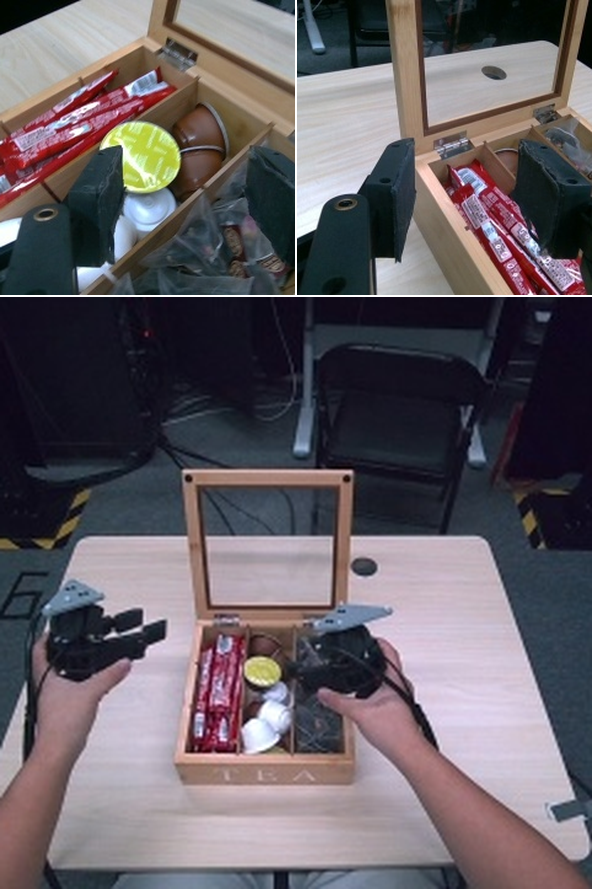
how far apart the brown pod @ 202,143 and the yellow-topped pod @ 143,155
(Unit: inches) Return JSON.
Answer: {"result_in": 2.0}
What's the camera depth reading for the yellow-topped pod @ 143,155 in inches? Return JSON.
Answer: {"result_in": 6.9}
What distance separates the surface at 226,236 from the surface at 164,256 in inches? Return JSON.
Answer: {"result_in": 1.5}
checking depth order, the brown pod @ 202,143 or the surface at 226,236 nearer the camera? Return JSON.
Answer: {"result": "surface at 226,236"}
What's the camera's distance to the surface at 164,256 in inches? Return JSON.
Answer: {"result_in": 6.0}
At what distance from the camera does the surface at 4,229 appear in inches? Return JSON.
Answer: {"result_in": 6.0}
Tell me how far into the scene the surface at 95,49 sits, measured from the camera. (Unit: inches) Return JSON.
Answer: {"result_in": 14.9}
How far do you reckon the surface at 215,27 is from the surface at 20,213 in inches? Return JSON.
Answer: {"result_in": 14.0}
